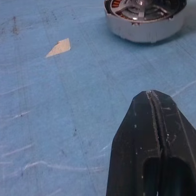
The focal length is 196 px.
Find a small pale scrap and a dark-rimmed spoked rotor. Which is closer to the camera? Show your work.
Small pale scrap: pixel (59, 48), depth ≈ 22.5 cm
Dark-rimmed spoked rotor: pixel (139, 4), depth ≈ 19.6 cm
Compare the depths: 19.6 < 22.5
Answer: dark-rimmed spoked rotor
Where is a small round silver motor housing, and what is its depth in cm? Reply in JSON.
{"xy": [141, 29], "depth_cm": 19.7}
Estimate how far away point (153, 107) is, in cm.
8.0
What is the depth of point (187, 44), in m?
0.204
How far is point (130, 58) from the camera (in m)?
0.198
